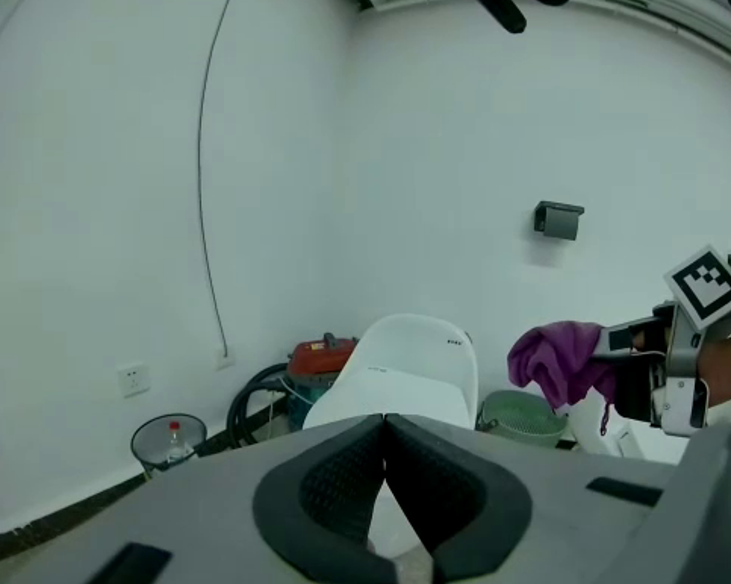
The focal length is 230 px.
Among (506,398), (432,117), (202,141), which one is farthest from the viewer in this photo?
(432,117)

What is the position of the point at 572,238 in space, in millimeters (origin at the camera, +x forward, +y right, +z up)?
(689, 804, 222)

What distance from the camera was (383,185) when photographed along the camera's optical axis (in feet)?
3.634

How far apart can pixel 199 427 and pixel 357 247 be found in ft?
3.403

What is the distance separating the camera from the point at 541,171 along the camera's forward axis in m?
0.786

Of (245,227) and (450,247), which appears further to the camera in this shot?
(450,247)

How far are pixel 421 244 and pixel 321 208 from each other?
1.860 feet

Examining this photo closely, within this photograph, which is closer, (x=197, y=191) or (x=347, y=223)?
(x=197, y=191)

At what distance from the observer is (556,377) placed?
0.177 metres

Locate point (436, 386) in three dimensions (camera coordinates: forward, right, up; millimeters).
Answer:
(626, 209, -281)

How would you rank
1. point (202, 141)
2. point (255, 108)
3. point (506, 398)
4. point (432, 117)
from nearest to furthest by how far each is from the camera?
point (202, 141)
point (255, 108)
point (506, 398)
point (432, 117)

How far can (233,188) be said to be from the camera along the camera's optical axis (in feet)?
2.450

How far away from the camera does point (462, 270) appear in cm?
97.5

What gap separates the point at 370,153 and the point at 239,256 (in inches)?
33.02

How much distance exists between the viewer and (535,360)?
195mm

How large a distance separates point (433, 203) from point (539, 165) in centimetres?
52.0

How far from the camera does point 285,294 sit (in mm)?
1052

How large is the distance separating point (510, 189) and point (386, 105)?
31.92 inches

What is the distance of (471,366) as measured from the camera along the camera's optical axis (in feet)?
2.101

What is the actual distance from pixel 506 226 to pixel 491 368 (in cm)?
65.0

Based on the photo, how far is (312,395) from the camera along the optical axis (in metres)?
0.841

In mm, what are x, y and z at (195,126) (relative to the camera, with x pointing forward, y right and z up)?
(568, -557, 542)

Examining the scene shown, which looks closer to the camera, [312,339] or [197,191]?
[197,191]
